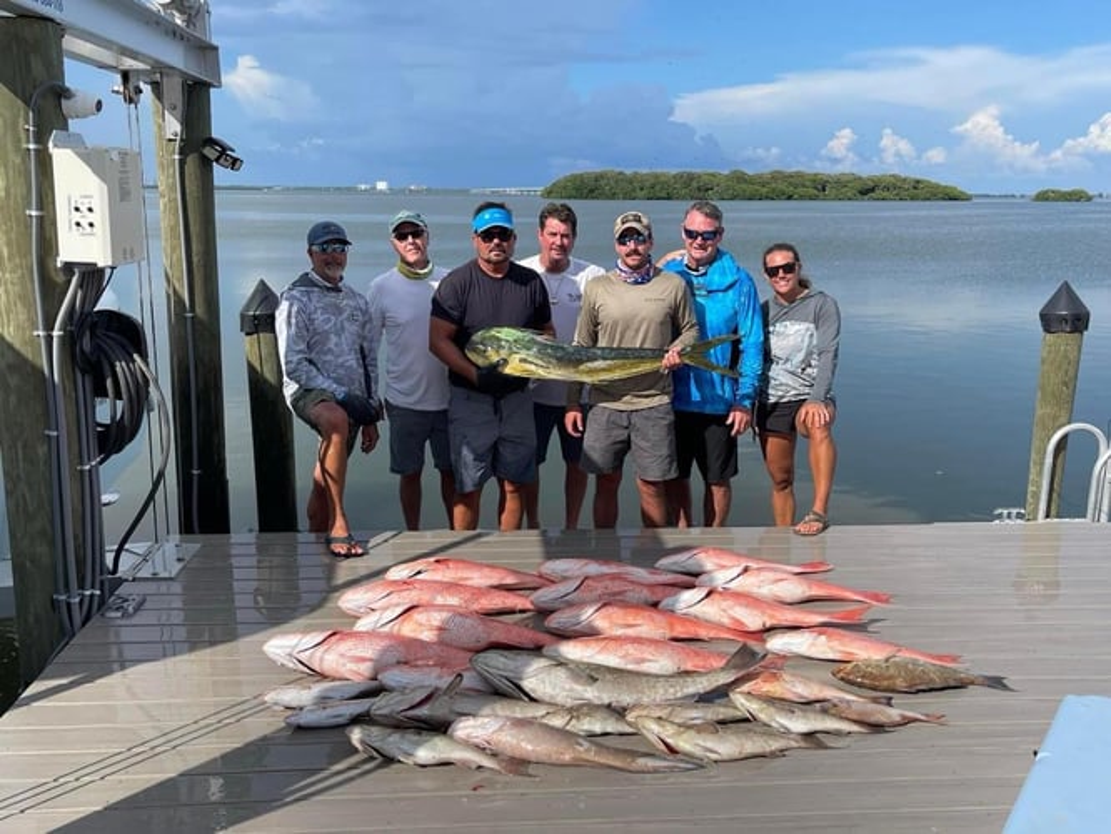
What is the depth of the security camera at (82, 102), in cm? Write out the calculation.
Edges: (61, 104), (103, 104)
Physical size: about 16.9 cm
Apparent size = 103 - 61 = 42 px
Focal length: about 1060 px
Distance = focal length * physical size / apparent size = 1060 * 16.9 / 42 = 426.5 cm
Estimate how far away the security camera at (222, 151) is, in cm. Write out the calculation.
Edges: (201, 141), (242, 166)
Physical size: about 28.4 cm
Apparent size = sqrt((242 - 201)^2 + (166 - 141)^2) = 48 px
Distance = focal length * physical size / apparent size = 1060 * 28.4 / 48 = 627.2 cm
